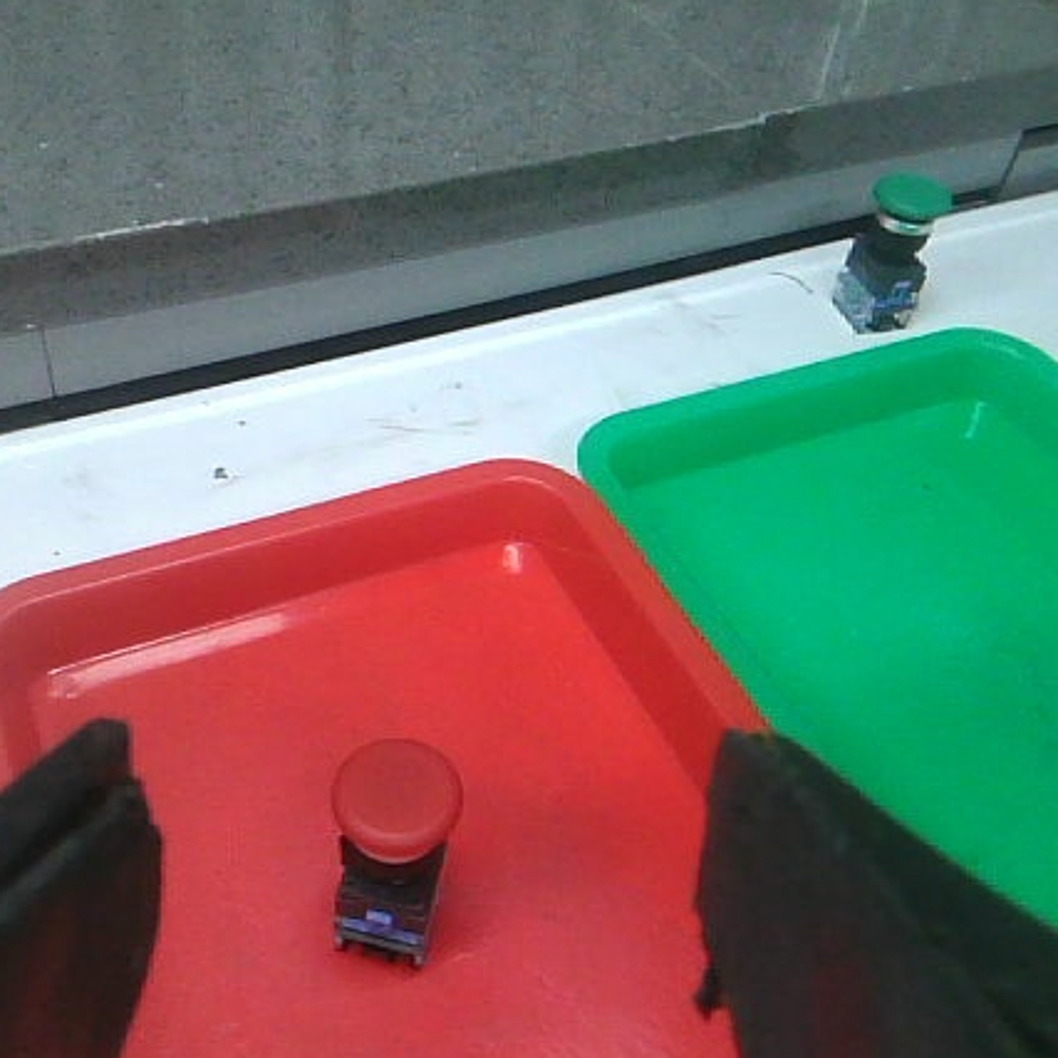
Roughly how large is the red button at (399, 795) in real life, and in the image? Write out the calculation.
True size ≈ 3.6 cm
Edges: (354, 841), (441, 753)
Size in pixels = √((441 - 354)² + (841 - 753)²) = 124 px
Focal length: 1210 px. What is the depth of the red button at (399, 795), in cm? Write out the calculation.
Distance = focal length · true size / size in pixels = 1210 · 3.6 / 124 = 35.1 cm
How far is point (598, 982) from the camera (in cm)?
38.9
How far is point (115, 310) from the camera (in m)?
0.53
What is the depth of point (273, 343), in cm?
60.0
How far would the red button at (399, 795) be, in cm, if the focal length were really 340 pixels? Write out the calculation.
Distance = focal length · true size / size in pixels = 340 · 3.6 / 124 = 9.9 cm
